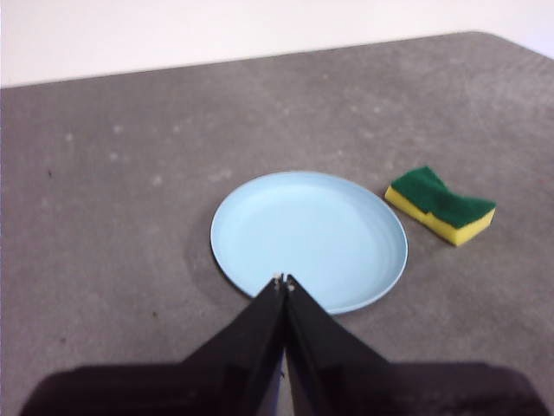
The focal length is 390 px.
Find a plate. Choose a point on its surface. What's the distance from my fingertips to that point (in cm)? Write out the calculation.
Where the fingertips would meet: at (283, 288), depth ~ 13.3 cm
Plate: at (316, 227), depth ~ 44.1 cm
Ahead = object depth - fingertip depth = 44.1 - 13.3 = 30.8 cm
Right of the fingertips ~ 3.7 cm
Down from the fingertips ~ -0.6 cm
Straight-line distance = sqrt(ahead**2 + right**2 + down**2) = sqrt(30.8**2 + 3.7**2 + (-0.6)**2) = 31.0 cm
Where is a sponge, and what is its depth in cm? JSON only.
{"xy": [456, 217], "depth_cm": 43.4}
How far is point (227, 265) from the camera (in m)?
0.38
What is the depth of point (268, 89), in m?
0.71
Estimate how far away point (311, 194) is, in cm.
47.6
